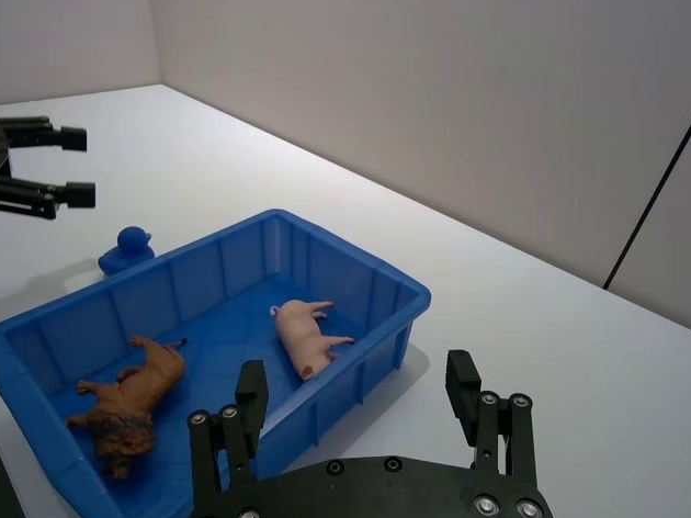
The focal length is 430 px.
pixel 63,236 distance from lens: 47.5cm
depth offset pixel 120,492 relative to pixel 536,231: -24.5cm
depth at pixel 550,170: 46.5cm
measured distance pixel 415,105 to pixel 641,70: 24.7cm
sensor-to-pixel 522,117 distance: 46.5cm
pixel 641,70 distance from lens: 37.7cm
